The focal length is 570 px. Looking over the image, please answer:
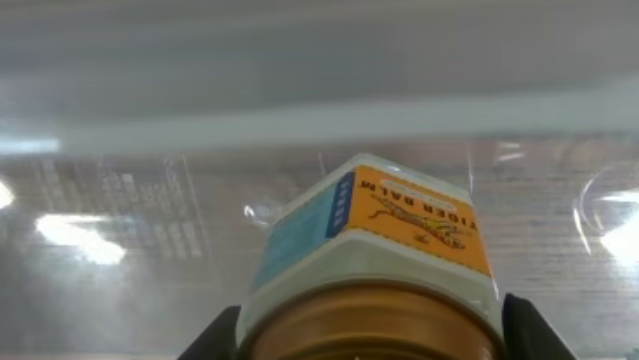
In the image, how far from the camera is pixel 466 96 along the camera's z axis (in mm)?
124

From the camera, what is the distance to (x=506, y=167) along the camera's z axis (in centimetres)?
13.1

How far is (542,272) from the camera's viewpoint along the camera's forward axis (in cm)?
14.4

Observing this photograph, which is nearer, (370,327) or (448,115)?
(370,327)

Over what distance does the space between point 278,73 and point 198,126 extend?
0.025 m

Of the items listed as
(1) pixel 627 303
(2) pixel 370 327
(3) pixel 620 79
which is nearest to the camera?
(2) pixel 370 327

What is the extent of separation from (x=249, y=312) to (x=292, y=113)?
0.058m

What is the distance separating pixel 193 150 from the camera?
0.469 feet

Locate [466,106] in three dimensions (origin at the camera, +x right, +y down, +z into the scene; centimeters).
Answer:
(3.3, -1.6, 12.5)

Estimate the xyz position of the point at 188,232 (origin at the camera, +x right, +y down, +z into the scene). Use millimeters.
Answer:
(-35, 14, 156)

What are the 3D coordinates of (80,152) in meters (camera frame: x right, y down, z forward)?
(-0.062, -0.007, 0.149)

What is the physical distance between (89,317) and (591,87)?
15.6 cm

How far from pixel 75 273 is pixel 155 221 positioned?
0.035m

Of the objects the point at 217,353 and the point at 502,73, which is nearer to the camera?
the point at 217,353

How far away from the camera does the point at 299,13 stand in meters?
0.121

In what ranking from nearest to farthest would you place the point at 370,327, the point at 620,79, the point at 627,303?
the point at 370,327 < the point at 620,79 < the point at 627,303

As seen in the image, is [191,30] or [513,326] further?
[191,30]

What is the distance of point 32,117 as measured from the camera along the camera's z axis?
14.6 centimetres

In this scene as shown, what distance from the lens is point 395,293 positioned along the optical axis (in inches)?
3.06

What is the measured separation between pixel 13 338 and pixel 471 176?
15.5 cm

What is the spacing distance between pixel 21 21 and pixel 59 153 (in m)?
0.035

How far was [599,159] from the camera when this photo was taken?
12.6 centimetres

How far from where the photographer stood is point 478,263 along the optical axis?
92 millimetres
